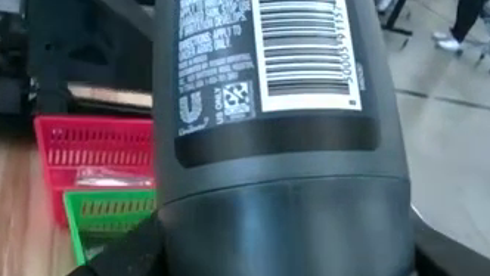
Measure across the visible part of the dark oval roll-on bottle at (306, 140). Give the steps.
Physical size ≈ 4.1 cm
Edge pixels: (157, 147), (400, 136)
Size in the image = √((400 - 157)² + (147 - 136)²) = 243 px
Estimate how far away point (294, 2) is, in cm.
7.7
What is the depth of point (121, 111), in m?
0.605
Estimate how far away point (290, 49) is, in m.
0.075
